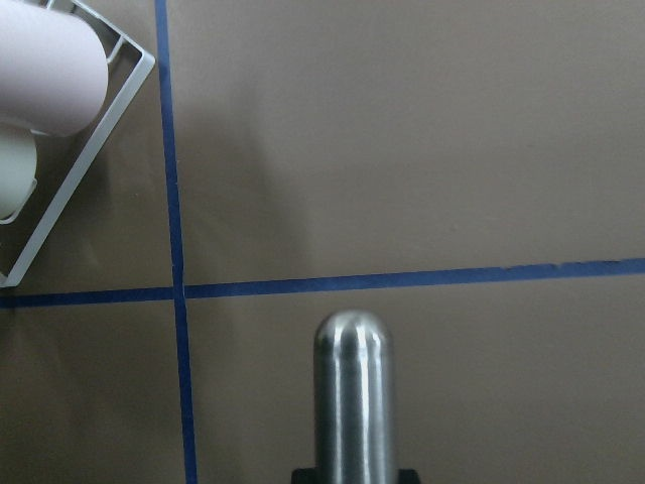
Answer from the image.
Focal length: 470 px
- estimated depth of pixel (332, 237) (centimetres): 30.3
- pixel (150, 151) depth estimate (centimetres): 33.2
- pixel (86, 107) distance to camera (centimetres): 26.5
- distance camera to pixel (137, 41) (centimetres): 33.3
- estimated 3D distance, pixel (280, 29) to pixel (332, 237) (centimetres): 14.3
